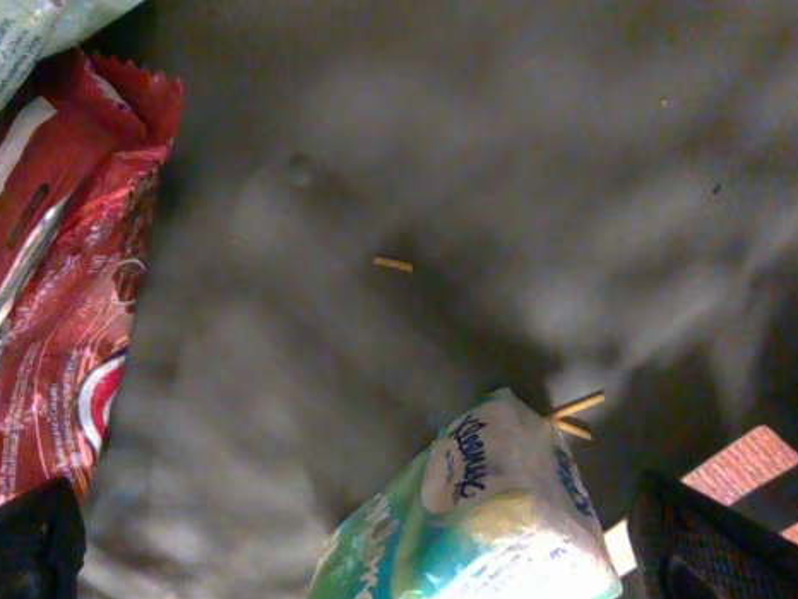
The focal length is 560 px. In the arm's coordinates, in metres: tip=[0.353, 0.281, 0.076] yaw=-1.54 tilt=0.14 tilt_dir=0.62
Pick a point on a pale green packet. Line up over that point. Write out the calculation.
Pale green packet: at (473, 541)
Going straight down, the gripper lands at: (372, 365)
Offset right in the image ~ 0.023 m
Offset up in the image ~ -0.012 m
Image right, in the arm's axes = (cos(yaw), sin(yaw)) = (cos(-1.54), sin(-1.54)) = (0.031, -1.000)
Image up, in the arm's axes = (-sin(yaw), cos(yaw)) = (1.000, 0.031)
Move = offset right * image right + offset up * image up = 0.023 * (0.031, -1.000) + (-0.012) * (1.000, 0.031) = (-0.011, -0.023) m
Goal = tip + move = (0.353, 0.281) + (-0.011, -0.023) = (0.342, 0.258) m
Length of the move = sqrt((-0.011)**2 + (-0.023)**2) = 0.025 m
Lined up already (within 0.02 m)? 0.025 >= 0.02, so no
